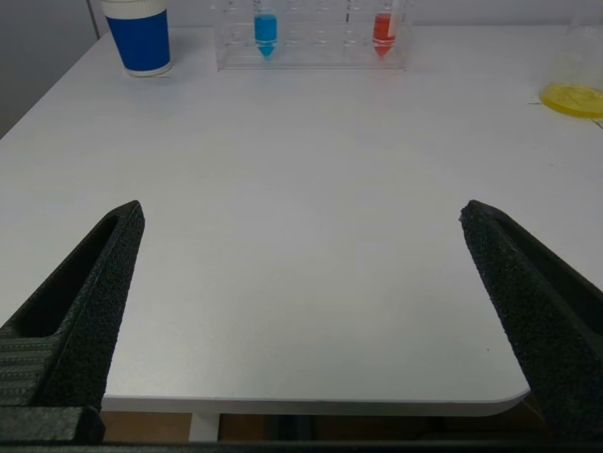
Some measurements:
the spot at (x=16, y=65) distance from lens = 70.1 centimeters
distance camera to the spot at (x=492, y=320) = 25.5 centimeters
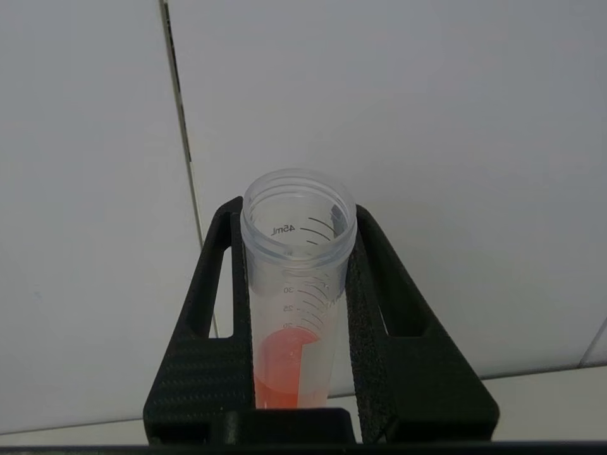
the spot at (x=3, y=73) distance from lens = 22.3 centimeters
distance camera to the spot at (x=339, y=114) = 28.0 centimeters
